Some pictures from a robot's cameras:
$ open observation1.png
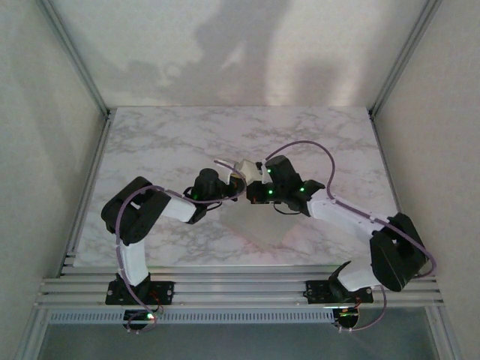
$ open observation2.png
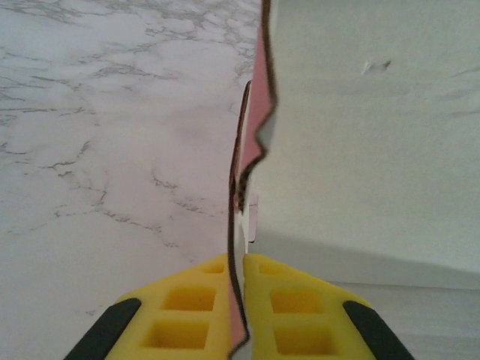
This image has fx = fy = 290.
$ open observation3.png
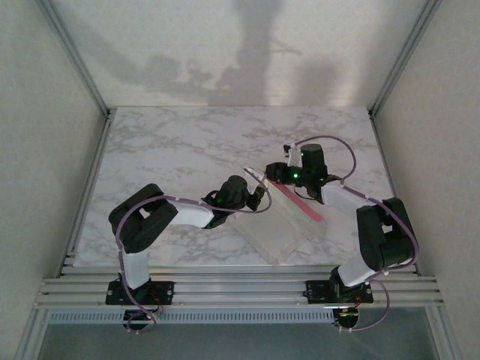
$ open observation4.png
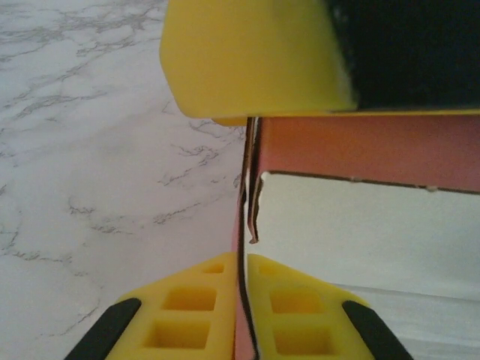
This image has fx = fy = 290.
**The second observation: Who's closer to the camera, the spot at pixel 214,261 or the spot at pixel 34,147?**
the spot at pixel 214,261

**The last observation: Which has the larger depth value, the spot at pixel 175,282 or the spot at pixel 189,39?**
the spot at pixel 175,282

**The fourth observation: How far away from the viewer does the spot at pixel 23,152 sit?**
around 198 mm

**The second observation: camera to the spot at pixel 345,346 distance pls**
around 51 mm

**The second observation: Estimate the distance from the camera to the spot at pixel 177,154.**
around 200 mm

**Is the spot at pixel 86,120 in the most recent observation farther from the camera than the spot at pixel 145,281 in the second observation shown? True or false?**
true

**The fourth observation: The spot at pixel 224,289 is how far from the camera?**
around 69 mm

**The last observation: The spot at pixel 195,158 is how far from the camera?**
around 212 mm

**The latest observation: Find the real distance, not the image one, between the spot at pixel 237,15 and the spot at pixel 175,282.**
around 60 mm

